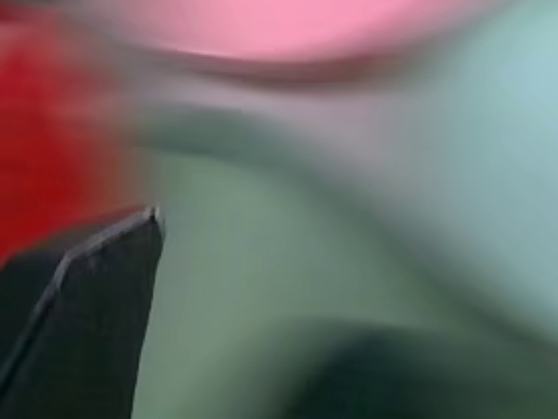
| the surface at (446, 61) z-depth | 31 centimeters |
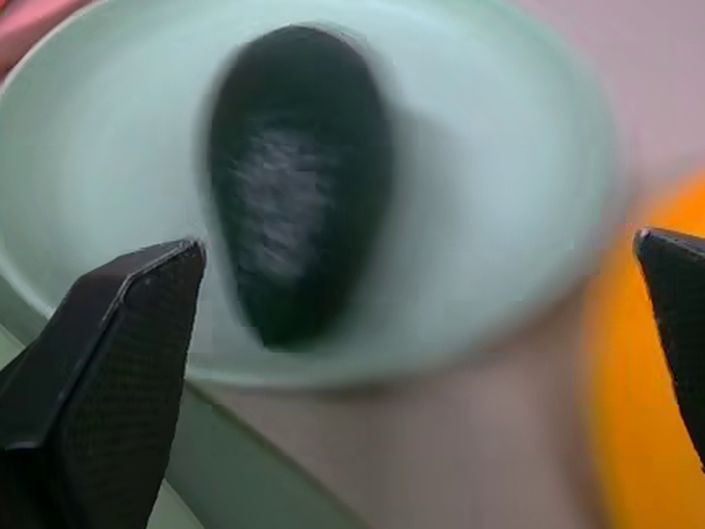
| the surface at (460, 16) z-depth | 25 centimeters |
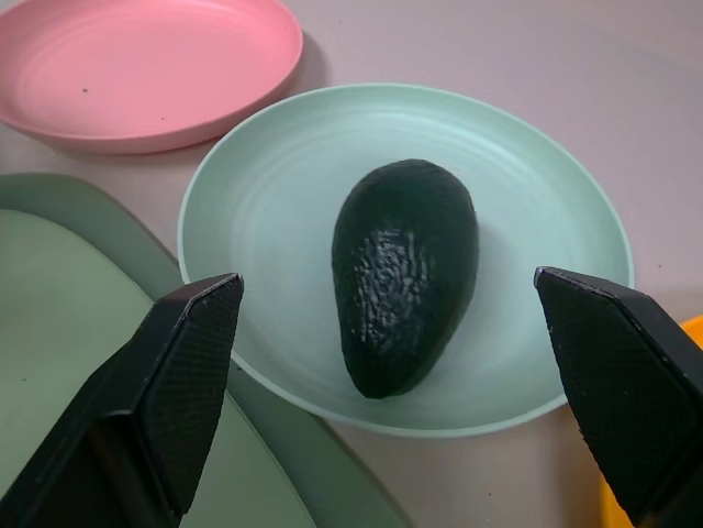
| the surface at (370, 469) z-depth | 15 centimeters |
